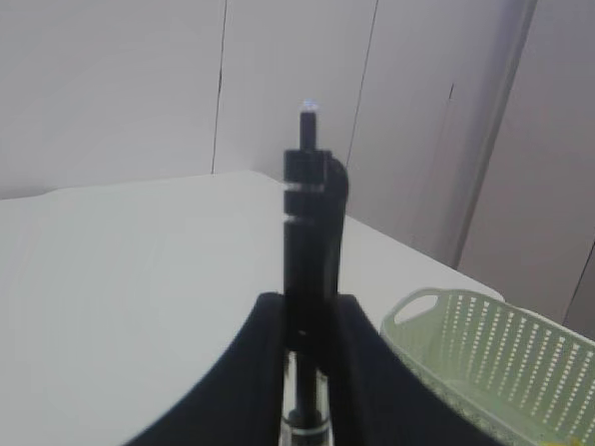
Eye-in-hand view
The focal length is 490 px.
Between the spot at [248, 423] and the black pen at pixel [312, 208], the more distant from the lens is the black pen at pixel [312, 208].
The distance from the camera to the spot at [424, 38] exceeds that to the spot at [194, 276] by 65.7 cm.
Going straight from the black pen at pixel [312, 208] to the spot at [194, 276] covers 51.9 cm.
The z-distance from the camera to the spot at [500, 221] is 165.5 cm.
Between the spot at [488, 389] and the spot at [500, 221], the distance is 128.7 cm.
The spot at [192, 172] has a depth from the camera of 95.6 cm.
The distance from the spot at [192, 172] to the spot at [248, 423] is 91.6 cm.
Judging by eye, the spot at [153, 176] is 90.4 cm from the camera.
